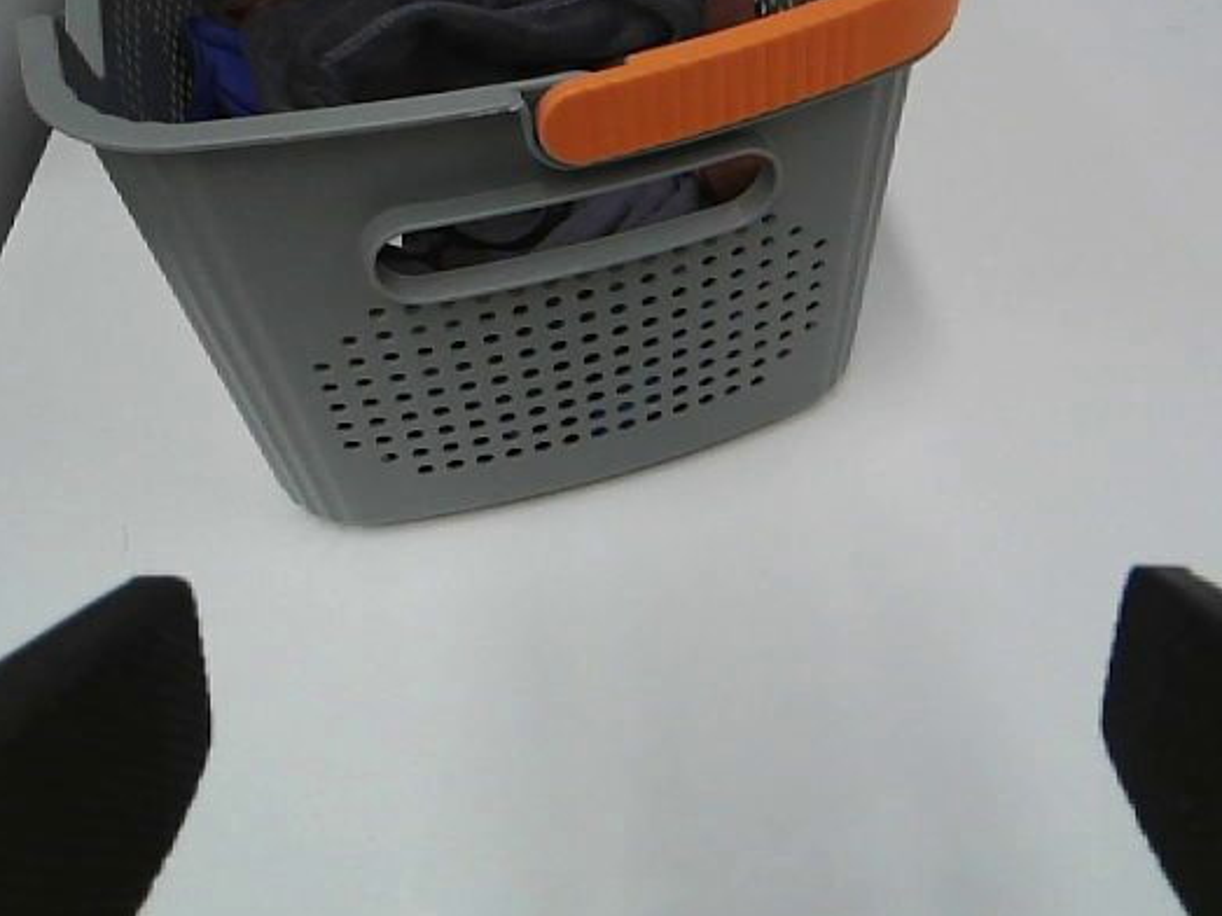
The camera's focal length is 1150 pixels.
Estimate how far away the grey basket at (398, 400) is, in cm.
35.1
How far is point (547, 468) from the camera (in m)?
0.417
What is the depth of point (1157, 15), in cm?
63.8
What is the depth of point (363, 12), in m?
0.517
